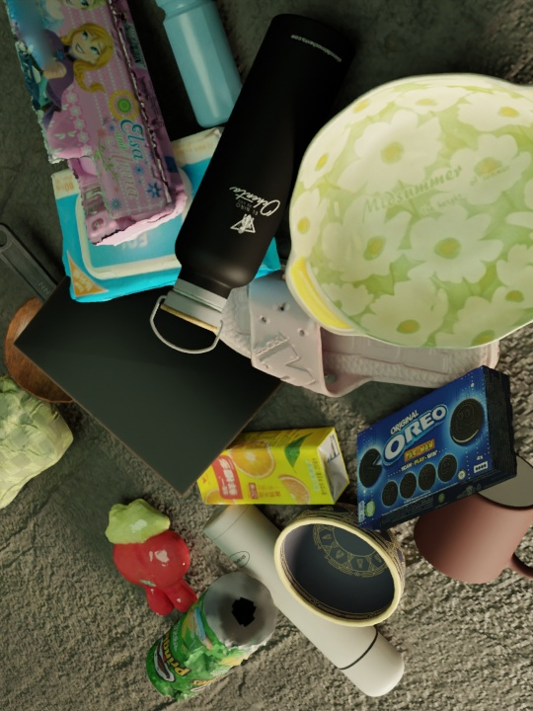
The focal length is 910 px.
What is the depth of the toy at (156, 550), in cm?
94.5
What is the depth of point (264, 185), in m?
0.59
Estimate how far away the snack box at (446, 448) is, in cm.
67.9
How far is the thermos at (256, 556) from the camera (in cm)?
85.2
